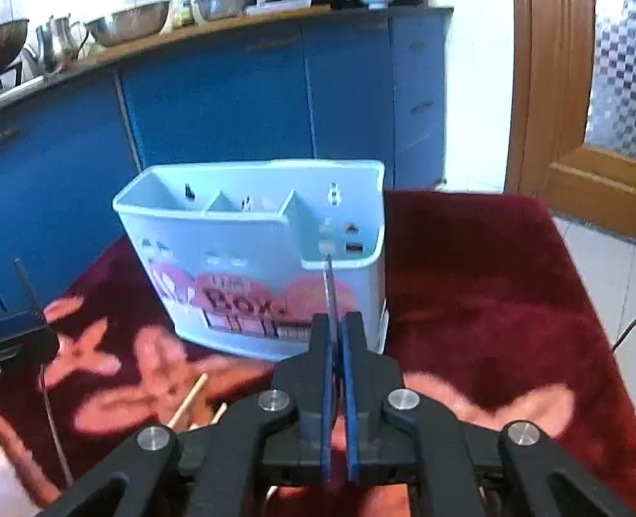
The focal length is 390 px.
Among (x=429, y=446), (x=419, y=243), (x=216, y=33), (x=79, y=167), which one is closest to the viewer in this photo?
(x=429, y=446)

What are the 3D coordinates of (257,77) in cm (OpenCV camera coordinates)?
(-14.2, -41.0, 81.7)

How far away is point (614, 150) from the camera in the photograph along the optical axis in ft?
3.544

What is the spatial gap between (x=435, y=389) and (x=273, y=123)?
791 millimetres

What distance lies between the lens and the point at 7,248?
552mm

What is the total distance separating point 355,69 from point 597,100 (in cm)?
88.4

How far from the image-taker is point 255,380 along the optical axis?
29.0 cm

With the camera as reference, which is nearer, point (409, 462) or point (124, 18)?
point (409, 462)

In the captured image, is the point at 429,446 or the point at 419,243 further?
the point at 419,243

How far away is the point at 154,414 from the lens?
0.263m

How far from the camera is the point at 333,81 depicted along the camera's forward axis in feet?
3.243

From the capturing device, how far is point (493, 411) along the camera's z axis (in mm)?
240

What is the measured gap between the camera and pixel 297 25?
825 millimetres

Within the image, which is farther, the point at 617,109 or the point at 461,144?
the point at 461,144

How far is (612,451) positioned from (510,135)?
144.5 centimetres

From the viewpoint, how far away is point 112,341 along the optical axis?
1.089ft

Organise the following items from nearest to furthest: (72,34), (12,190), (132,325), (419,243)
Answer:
(132,325), (419,243), (12,190), (72,34)

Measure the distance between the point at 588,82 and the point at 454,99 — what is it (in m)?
0.582

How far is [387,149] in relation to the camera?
4.253 feet

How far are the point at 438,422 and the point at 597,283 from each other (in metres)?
1.341

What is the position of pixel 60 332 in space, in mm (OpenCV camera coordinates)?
(-271, 84, 340)

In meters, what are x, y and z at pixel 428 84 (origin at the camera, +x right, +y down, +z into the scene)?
(0.421, -0.658, 1.340)

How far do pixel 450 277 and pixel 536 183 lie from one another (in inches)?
51.60
